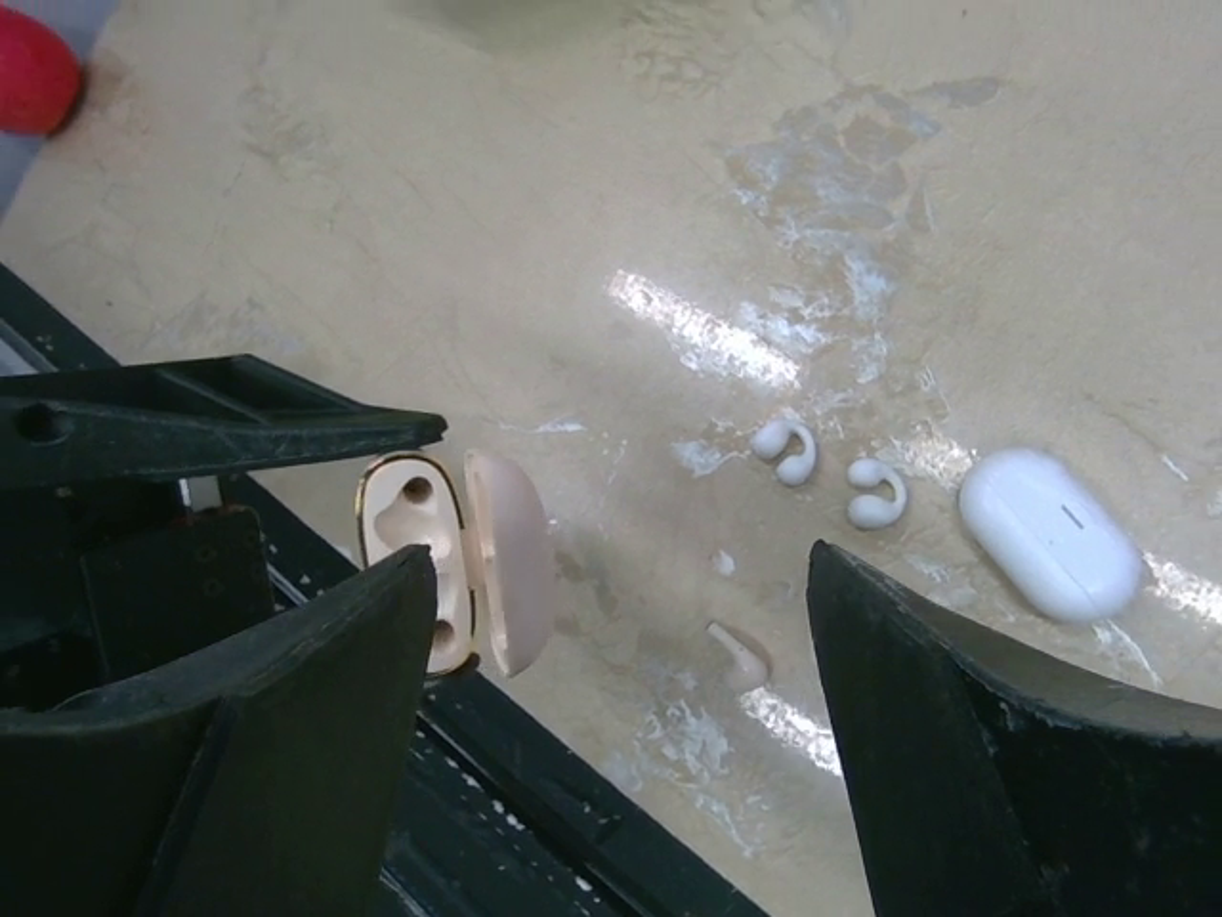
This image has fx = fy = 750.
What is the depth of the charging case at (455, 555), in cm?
17.3
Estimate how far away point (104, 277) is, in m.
0.491
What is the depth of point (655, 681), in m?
0.323
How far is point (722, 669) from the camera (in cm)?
31.4
